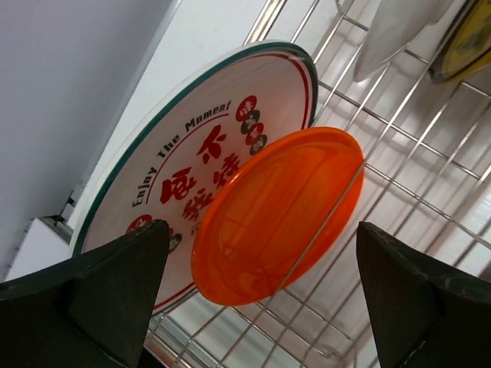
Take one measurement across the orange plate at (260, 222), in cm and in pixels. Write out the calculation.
True span ≈ 14.3 cm
Edge pixels: (205, 295), (351, 135)
Span in the image = √((351 − 205)² + (295 − 135)²) = 217 px
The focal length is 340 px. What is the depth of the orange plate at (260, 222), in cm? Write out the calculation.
Distance = focal length × true span / span in the image = 340 × 14.3 / 217 = 22.4 cm
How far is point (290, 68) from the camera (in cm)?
20.0
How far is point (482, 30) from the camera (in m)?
0.234
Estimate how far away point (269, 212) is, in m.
0.237
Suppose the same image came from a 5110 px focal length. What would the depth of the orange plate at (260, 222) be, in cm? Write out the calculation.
Distance = focal length × true span / span in the image = 5110 × 14.3 / 217 = 336.7 cm
